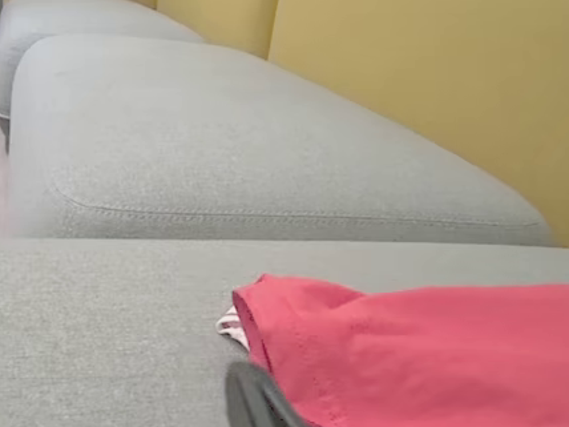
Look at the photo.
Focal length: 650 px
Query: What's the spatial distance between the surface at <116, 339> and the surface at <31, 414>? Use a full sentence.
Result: The estimated distance from the surface at <31, 414> to the surface at <116, 339> is 6.5 centimetres.
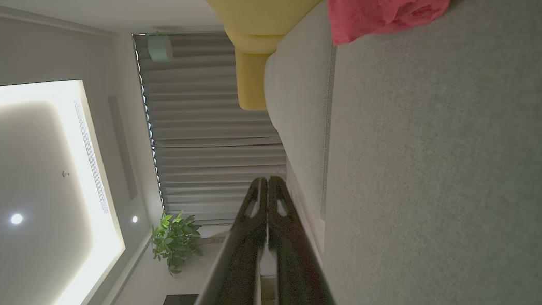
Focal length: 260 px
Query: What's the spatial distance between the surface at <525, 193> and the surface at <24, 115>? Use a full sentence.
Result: The estimated distance from the surface at <24, 115> to the surface at <525, 193> is 283.6 centimetres.
